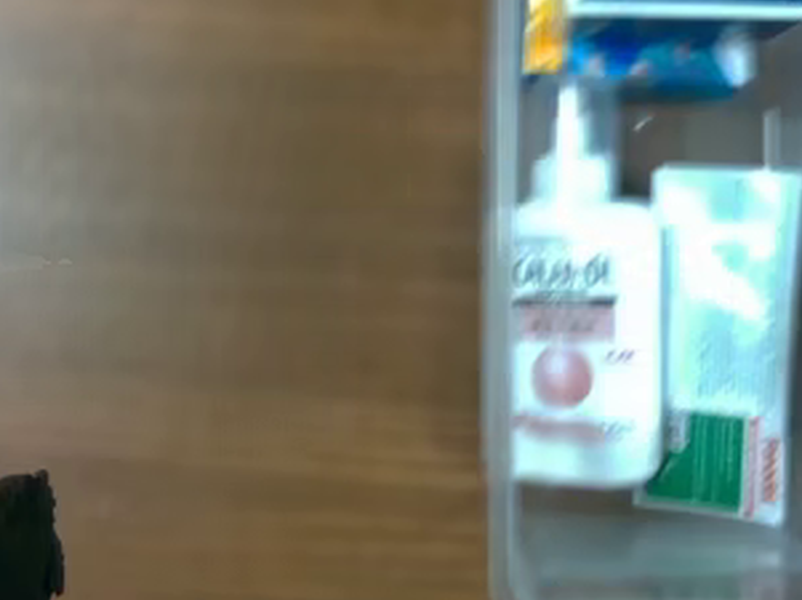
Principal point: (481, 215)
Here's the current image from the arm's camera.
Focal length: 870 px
- Hey, could you tell me where the white bottle sits relative to the gripper camera? Give me x, y, z in millimetres, with the axes defined as x right, y down, z forward.
= (36, 7, 291)
